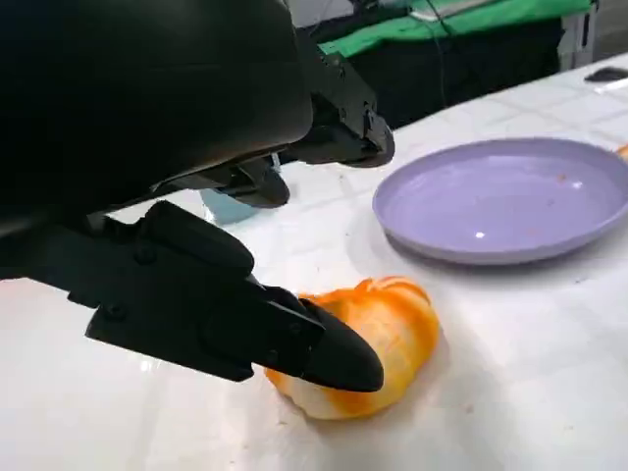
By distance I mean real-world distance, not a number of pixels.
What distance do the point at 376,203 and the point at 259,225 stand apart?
142 millimetres

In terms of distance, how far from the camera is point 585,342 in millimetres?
201

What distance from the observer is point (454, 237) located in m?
0.31

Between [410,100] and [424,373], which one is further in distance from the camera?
[410,100]

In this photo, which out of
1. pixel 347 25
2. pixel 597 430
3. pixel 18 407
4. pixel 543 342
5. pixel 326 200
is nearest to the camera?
pixel 597 430

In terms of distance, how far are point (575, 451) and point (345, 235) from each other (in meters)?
0.23

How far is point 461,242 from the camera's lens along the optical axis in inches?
11.82

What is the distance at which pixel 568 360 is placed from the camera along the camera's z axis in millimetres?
195

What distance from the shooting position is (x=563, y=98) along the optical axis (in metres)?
0.53

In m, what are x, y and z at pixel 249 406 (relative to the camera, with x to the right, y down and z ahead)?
(-0.040, 0.098, 0.220)

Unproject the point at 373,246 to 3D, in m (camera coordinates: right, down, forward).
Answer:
(0.046, 0.008, 0.332)

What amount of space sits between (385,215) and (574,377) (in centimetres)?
19.1

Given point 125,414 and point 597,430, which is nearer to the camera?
point 597,430

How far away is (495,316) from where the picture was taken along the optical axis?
232 millimetres

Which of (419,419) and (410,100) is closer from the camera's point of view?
(419,419)

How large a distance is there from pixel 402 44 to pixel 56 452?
0.88 m

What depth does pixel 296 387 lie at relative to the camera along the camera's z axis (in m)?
0.19

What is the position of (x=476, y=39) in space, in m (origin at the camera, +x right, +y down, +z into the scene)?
(0.345, -0.435, 0.840)

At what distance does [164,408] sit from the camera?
23.5 centimetres

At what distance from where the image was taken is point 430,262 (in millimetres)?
293

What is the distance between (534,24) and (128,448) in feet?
3.41

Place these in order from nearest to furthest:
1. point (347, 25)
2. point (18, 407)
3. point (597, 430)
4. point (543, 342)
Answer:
point (597, 430) → point (543, 342) → point (18, 407) → point (347, 25)

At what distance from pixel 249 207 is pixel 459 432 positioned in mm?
336
